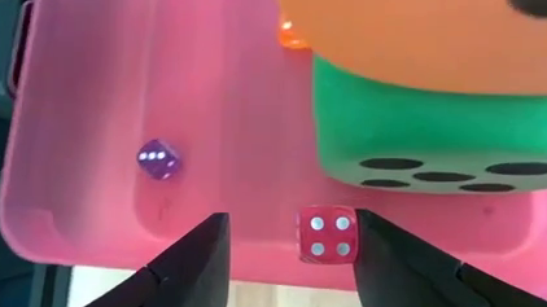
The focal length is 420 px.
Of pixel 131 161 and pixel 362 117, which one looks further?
pixel 131 161

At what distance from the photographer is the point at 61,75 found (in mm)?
159

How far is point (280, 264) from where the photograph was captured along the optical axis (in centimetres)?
16.7

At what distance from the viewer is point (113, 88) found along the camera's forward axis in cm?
19.1

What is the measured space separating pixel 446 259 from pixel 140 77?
0.544 ft

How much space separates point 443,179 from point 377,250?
52mm

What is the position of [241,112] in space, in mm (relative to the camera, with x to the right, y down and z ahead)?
(-14, -18, 189)

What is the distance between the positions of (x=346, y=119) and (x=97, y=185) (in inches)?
4.81

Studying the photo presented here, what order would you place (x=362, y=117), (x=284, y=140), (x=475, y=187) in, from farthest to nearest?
(x=284, y=140), (x=475, y=187), (x=362, y=117)

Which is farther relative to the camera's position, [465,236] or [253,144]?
[253,144]

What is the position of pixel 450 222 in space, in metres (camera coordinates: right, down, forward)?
(0.067, 0.026, 0.162)

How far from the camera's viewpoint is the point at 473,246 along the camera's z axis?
0.159 meters

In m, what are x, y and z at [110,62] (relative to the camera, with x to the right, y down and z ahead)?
(-0.074, -0.041, 0.191)

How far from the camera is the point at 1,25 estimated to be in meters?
0.159

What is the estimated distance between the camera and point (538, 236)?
15.7cm

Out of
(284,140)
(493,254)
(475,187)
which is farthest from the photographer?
(284,140)

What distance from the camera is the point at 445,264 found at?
74mm

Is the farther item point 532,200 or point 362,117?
point 532,200

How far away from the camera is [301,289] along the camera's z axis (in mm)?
167

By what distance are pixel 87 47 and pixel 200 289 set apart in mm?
142

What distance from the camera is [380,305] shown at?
3.43 inches

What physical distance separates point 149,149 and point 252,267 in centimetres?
6.8

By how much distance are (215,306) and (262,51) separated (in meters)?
0.135
